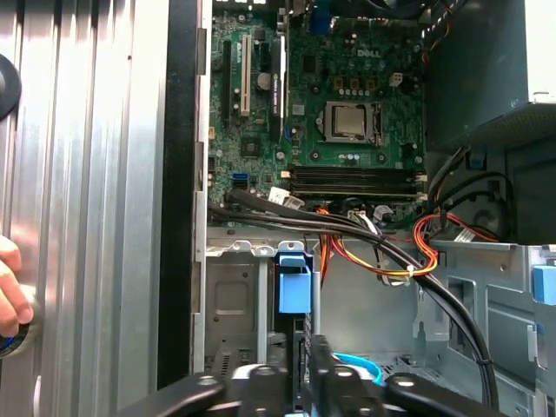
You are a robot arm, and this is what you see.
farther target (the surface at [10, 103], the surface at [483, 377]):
the surface at [10, 103]
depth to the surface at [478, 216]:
16.1 inches
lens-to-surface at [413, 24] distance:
15.8 inches
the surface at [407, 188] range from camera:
15.0 inches
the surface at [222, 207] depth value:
14.0 inches
